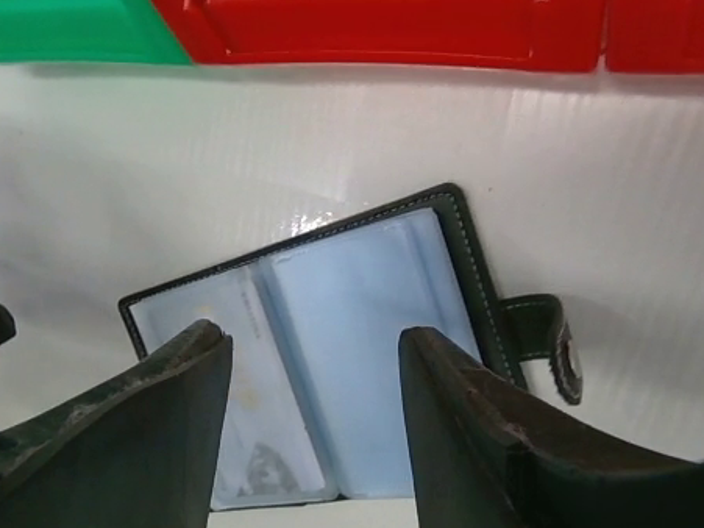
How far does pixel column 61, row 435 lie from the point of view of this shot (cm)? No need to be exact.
7 cm.

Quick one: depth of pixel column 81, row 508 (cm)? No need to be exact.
6 cm.

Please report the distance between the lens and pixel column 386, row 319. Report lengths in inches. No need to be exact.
8 in.

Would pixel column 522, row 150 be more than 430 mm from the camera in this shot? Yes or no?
No.

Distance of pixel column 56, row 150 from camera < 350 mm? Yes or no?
Yes.

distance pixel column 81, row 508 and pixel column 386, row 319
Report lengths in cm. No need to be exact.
16 cm.

